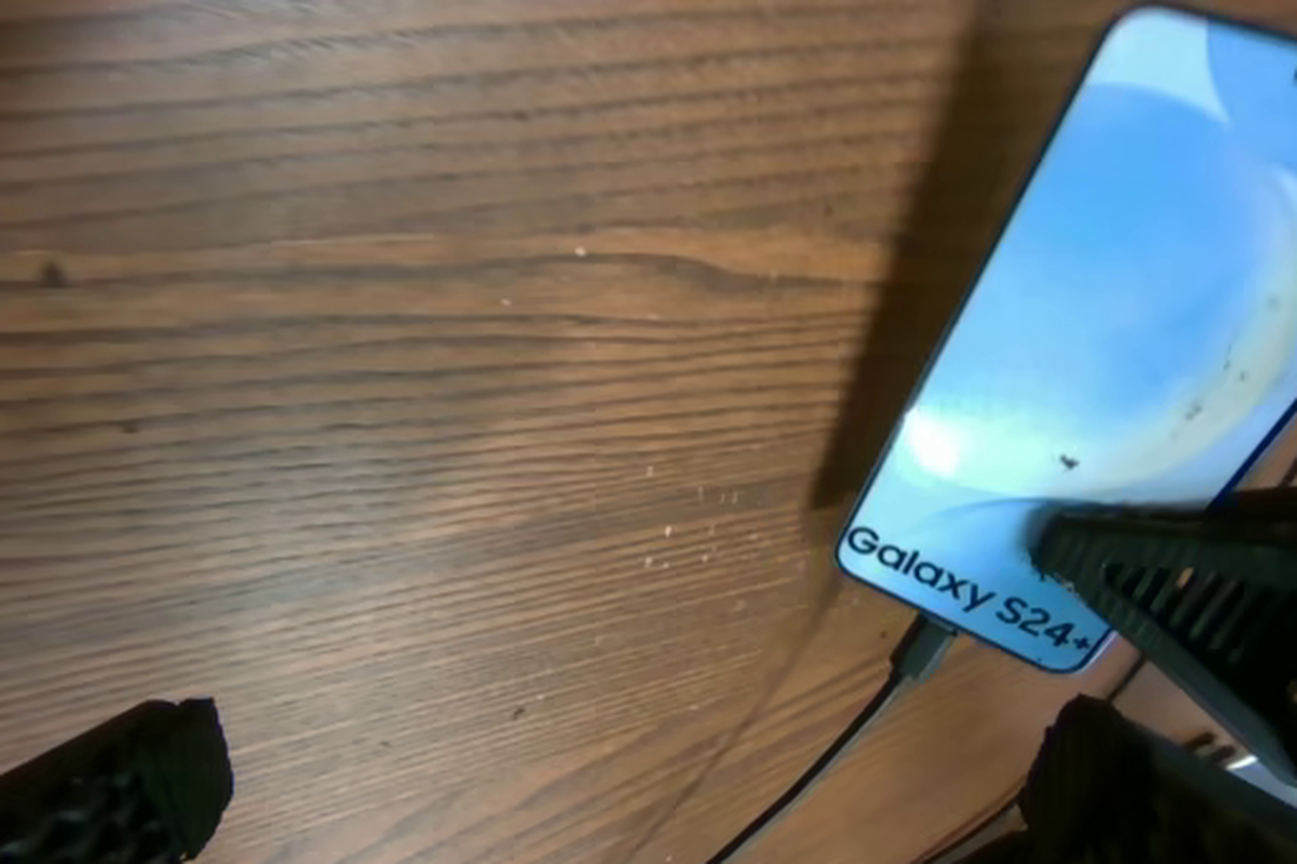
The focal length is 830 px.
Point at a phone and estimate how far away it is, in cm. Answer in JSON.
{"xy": [1189, 279], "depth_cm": 18.2}
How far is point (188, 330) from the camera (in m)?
0.15
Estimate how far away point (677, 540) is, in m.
0.23
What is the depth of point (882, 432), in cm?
25.4
